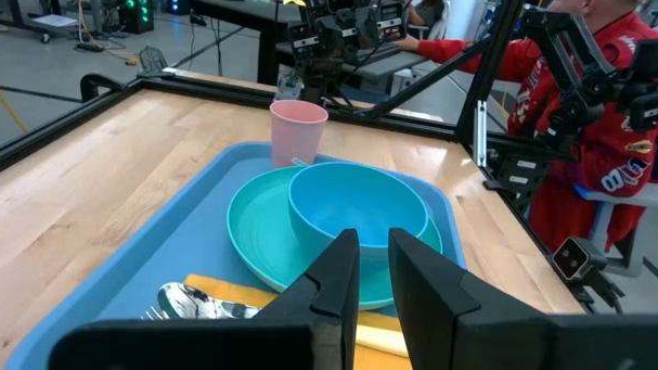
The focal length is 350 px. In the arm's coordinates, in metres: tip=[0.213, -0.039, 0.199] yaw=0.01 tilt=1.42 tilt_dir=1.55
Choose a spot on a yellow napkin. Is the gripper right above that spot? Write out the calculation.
Yellow napkin: at (228, 294)
Spot straight below the gripper: below the image
Offset right in the image ≈ -0.074 m
Offset up in the image ≈ 0.155 m
Image right, in the arm's axes = (cos(yaw), sin(yaw)) = (cos(0.01), sin(0.01)) = (1.000, 0.010)
Image up, in the arm's axes = (-sin(yaw), cos(yaw)) = (-0.010, 1.000)
Move = offset right × image right + offset up × image up = -0.074 × (1.000, 0.010) + 0.155 × (-0.010, 1.000) = (-0.076, 0.154) m
Goal = tip + move = (0.213, -0.039) + (-0.076, 0.154) = (0.137, 0.115) m
Distance to move = √((-0.076)² + 0.154²) = 0.172 m
Lined up (within 0.02 m)? 0.172 ≥ 0.02, so no
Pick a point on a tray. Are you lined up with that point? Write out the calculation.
Tray: at (179, 245)
Spot straight below the gripper: below the image
Offset right in the image ≈ -0.146 m
Offset up in the image ≈ 0.218 m
Image right, in the arm's axes = (cos(yaw), sin(yaw)) = (cos(0.01), sin(0.01)) = (1.000, 0.010)
Image up, in the arm's axes = (-sin(yaw), cos(yaw)) = (-0.010, 1.000)
Move = offset right × image right + offset up × image up = -0.146 × (1.000, 0.010) + 0.218 × (-0.010, 1.000) = (-0.148, 0.217) m
Goal = tip + move = (0.213, -0.039) + (-0.148, 0.217) = (0.065, 0.178) m
Distance to move = √((-0.148)² + 0.217²) = 0.263 m
Lined up (within 0.02 m)? 0.263 ≥ 0.02, so no
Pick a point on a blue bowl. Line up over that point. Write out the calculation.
Blue bowl: at (346, 195)
Spot straight below the gripper: below the image
Offset right in the image ≈ 0.033 m
Offset up in the image ≈ 0.294 m
Image right, in the arm's axes = (cos(yaw), sin(yaw)) = (cos(0.01), sin(0.01)) = (1.000, 0.010)
Image up, in the arm's axes = (-sin(yaw), cos(yaw)) = (-0.010, 1.000)
Move = offset right × image right + offset up × image up = 0.033 × (1.000, 0.010) + 0.294 × (-0.010, 1.000) = (0.030, 0.294) m
Goal = tip + move = (0.213, -0.039) + (0.030, 0.294) = (0.243, 0.255) m
Distance to move = √(0.030² + 0.294²) = 0.296 m
Lined up already (within 0.02 m)? 0.296 ≥ 0.02, so no
